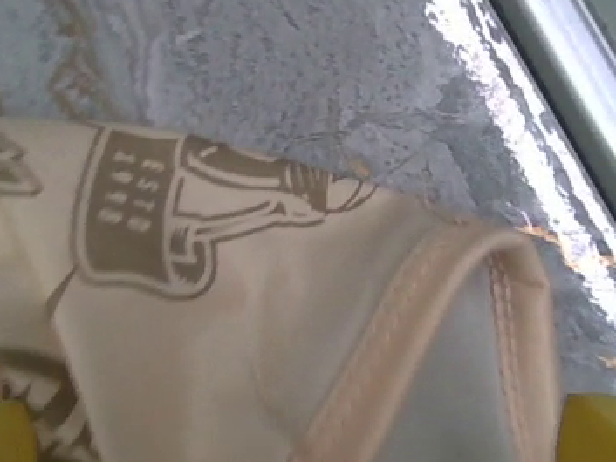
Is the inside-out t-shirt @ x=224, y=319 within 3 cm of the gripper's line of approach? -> yes
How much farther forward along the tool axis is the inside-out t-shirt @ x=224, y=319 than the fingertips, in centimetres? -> around 4.1 cm
